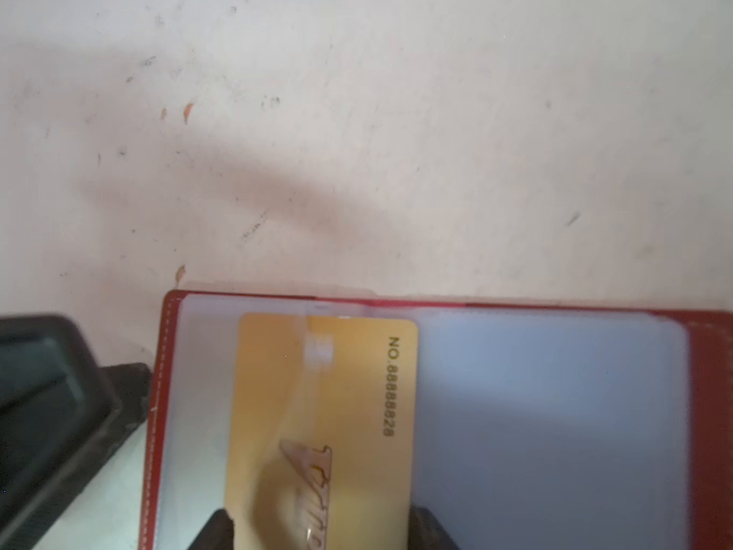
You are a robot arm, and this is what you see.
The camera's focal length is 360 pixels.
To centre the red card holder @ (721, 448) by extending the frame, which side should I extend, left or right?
right
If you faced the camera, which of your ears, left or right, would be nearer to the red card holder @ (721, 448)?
left
